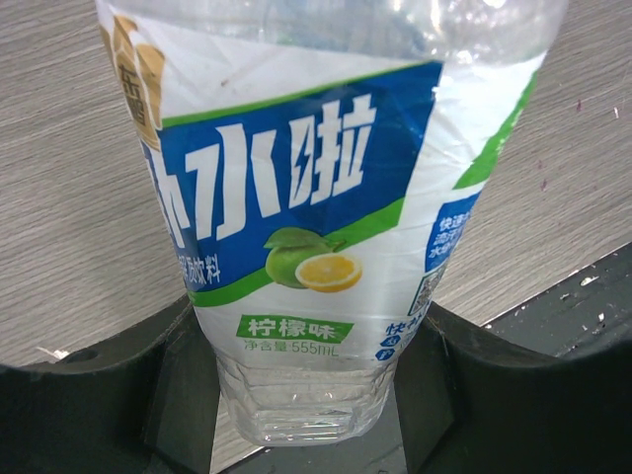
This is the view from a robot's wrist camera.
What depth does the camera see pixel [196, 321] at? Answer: 10.7 centimetres
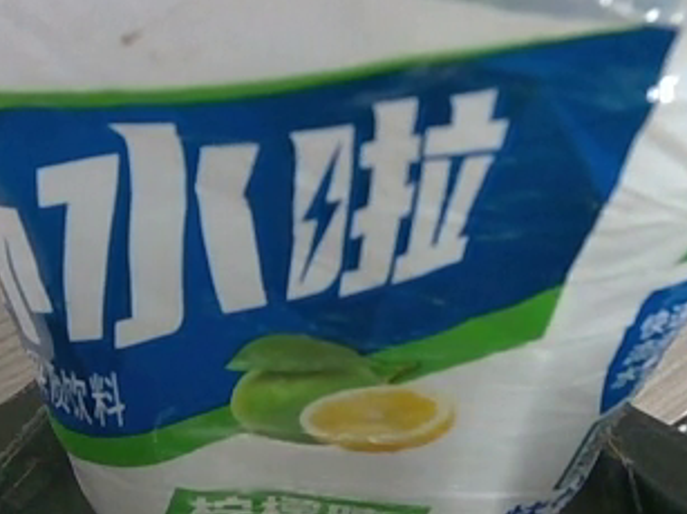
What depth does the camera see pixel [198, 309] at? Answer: 6.9 centimetres
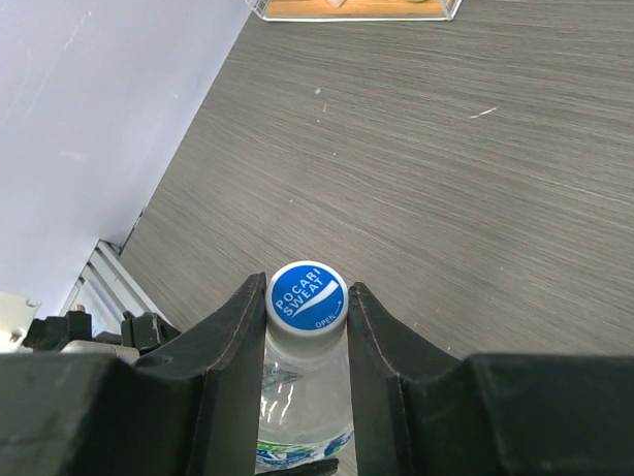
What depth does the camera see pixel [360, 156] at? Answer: 43.2 centimetres
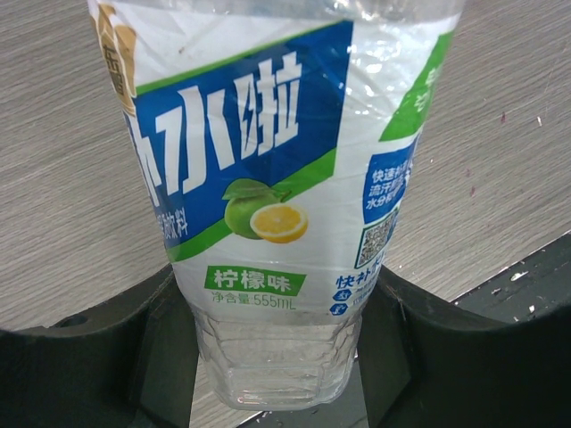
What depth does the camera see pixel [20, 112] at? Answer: 24.4 centimetres
